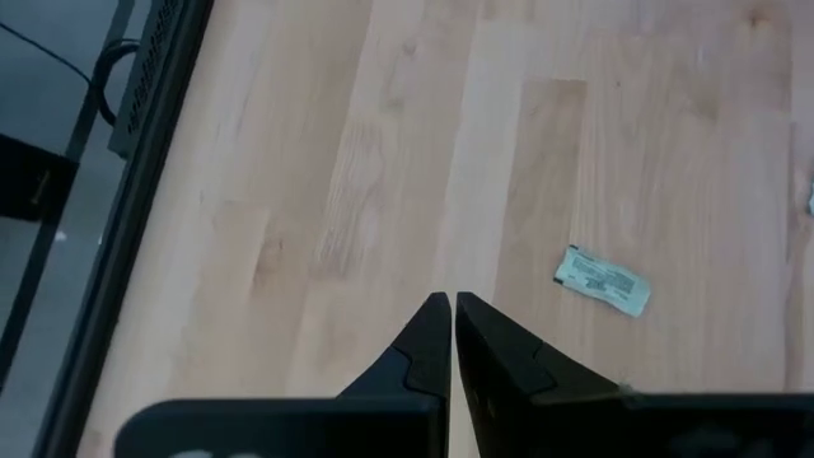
Operator: Could you tell me whether the pale green Stevia packet at (586, 274) would fit into a gap 10 millimeters wide? True or false?
Robot: false
Operator: Estimate how far from the lens the pale green Stevia packet at (586, 274) is.
Robot: 286 millimeters
